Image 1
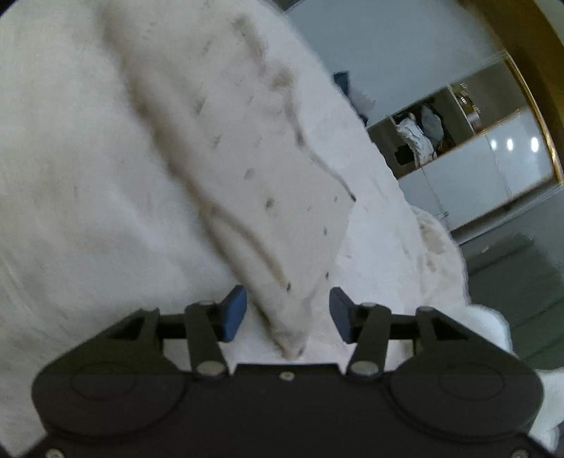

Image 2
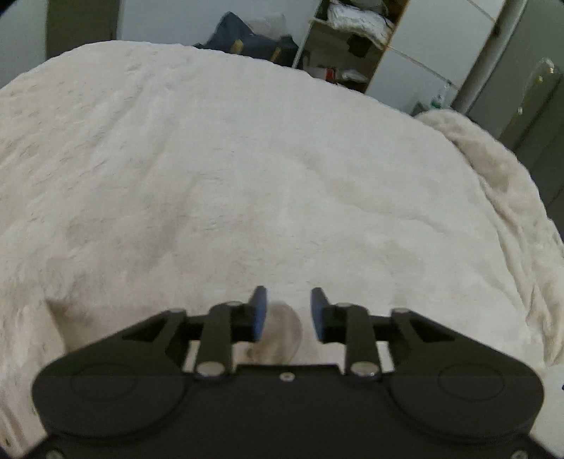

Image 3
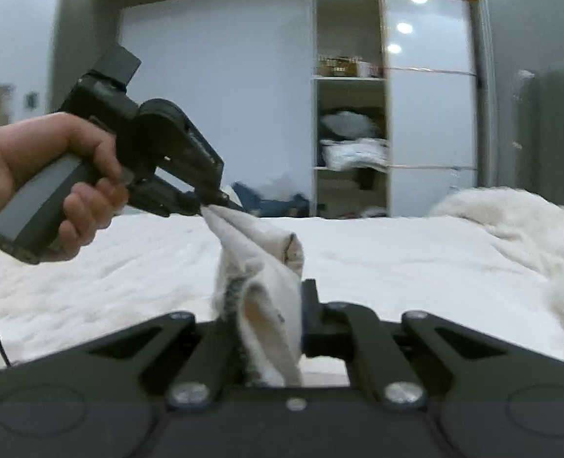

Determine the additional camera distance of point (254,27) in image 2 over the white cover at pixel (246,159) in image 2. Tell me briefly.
by 0.93 metres
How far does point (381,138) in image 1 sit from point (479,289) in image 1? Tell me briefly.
~1.36 metres
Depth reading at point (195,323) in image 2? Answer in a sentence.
I'd say 0.09 metres.
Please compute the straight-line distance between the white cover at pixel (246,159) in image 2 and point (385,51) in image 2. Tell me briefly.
Around 1.39 metres, point to point.
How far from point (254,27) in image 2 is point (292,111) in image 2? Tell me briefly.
Roughly 1.36 metres.
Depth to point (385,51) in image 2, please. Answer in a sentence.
I'd say 1.19 metres.
